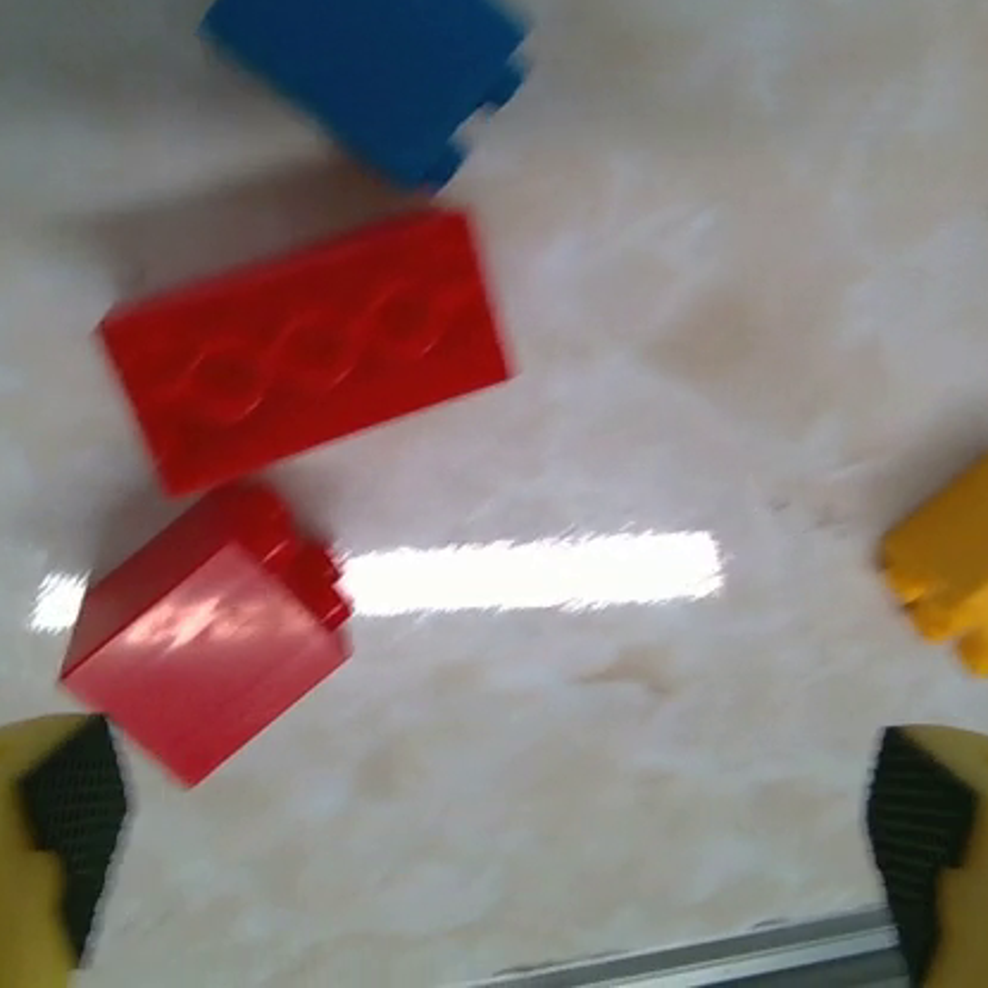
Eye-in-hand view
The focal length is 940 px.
Where do I need to move, side to side and up and down, to be pointing at the red bricks located at [305, 344]? A rough figure will do. Tell me briefly.
0.03 m left and 0.01 m up.
